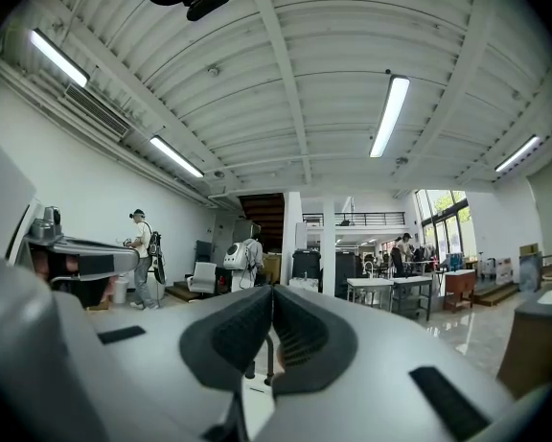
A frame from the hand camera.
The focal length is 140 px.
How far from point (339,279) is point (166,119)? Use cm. 397.8 centimeters.
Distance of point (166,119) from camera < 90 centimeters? No.
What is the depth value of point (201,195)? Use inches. 155.1 inches.
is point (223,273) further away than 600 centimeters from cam No.
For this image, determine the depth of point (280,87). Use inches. 49.4 inches.
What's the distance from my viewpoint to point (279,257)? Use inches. 122.3 inches.
